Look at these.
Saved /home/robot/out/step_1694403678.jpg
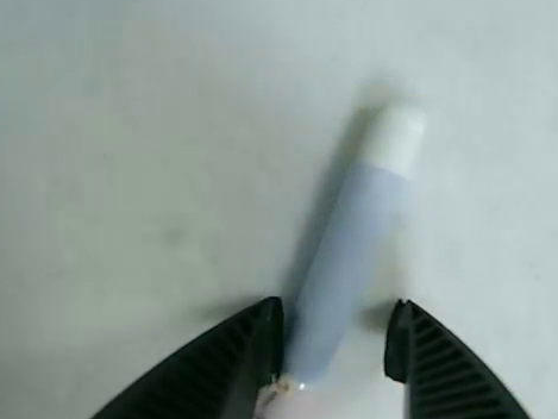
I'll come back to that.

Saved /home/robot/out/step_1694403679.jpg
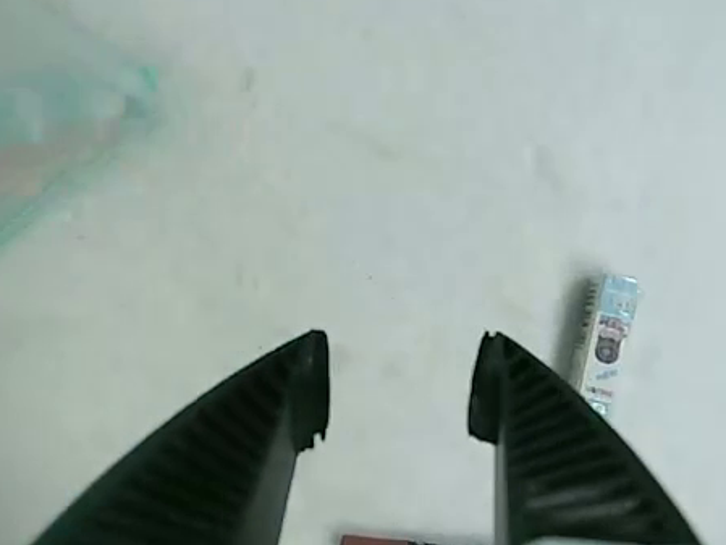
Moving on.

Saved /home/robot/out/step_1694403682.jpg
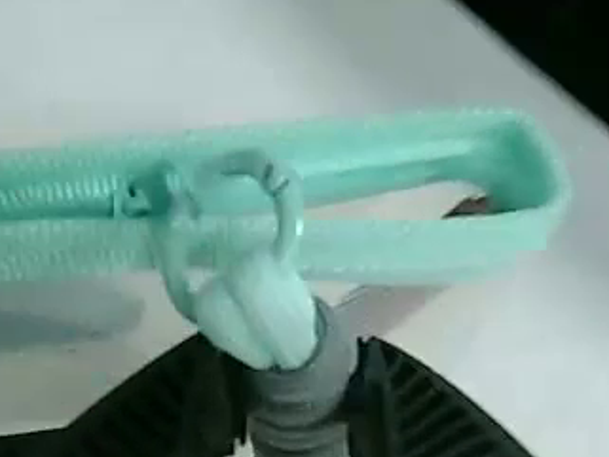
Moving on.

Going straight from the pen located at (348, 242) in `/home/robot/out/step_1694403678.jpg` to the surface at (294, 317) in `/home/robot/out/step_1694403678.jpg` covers 2.6 cm.
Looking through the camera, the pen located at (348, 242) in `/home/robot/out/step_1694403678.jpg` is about 13.2 cm away.
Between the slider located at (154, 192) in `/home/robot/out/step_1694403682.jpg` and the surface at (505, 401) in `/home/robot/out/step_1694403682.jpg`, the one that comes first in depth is the slider located at (154, 192) in `/home/robot/out/step_1694403682.jpg`.
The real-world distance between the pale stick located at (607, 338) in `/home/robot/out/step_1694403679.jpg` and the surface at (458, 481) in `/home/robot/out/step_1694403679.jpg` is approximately 9.2 cm.
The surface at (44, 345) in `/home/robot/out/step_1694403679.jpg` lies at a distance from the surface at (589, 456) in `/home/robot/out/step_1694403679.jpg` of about 24.5 cm.
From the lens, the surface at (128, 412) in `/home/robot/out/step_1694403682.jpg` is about 10.9 cm away.
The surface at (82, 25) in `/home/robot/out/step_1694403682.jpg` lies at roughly 43.3 cm from the camera.
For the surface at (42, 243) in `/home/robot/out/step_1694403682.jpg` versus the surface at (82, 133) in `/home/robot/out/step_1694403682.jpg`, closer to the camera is the surface at (42, 243) in `/home/robot/out/step_1694403682.jpg`.
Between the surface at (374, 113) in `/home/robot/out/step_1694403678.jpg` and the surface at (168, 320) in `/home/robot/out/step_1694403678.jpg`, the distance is 7.6 cm.
